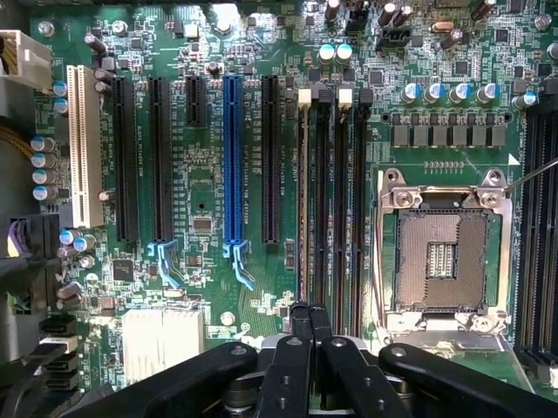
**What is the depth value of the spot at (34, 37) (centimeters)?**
Approximately 19.1 centimeters.

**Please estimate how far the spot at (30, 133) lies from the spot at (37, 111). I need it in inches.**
Approximately 0.5 inches.

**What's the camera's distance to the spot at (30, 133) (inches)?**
Approximately 7.6 inches.

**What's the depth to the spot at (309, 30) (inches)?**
Approximately 7.3 inches.

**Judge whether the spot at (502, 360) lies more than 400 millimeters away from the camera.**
No.

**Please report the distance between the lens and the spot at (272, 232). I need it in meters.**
Approximately 0.191 meters.

